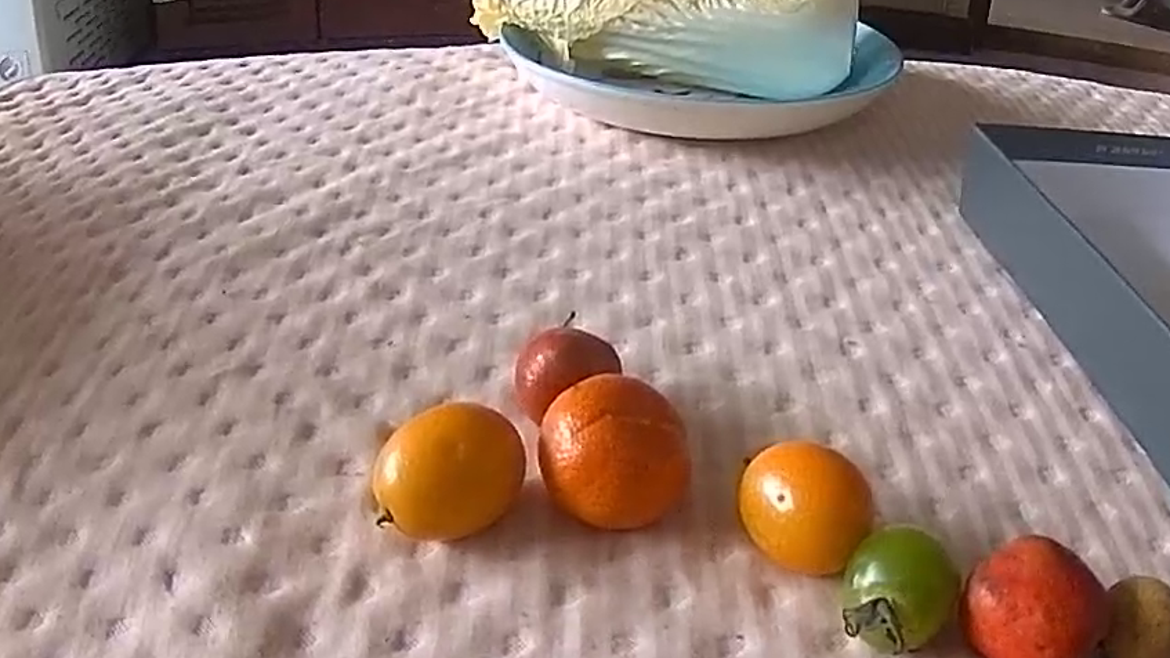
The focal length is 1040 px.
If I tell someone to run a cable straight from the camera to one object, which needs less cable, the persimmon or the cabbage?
The persimmon
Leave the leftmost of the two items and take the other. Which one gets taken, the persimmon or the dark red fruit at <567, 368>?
The persimmon
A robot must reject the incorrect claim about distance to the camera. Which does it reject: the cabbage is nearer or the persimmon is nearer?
The cabbage is nearer
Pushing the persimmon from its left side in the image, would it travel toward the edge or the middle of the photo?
The edge
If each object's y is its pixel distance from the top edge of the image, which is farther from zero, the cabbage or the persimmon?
The persimmon
